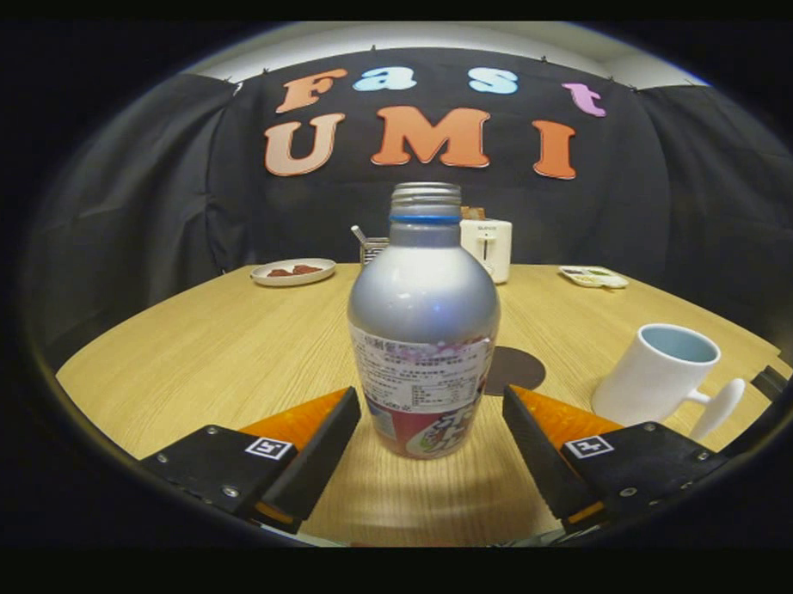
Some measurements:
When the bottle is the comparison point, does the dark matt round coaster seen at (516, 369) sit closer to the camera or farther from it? farther
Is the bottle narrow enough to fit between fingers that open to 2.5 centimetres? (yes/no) no
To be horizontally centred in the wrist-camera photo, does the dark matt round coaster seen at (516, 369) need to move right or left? left
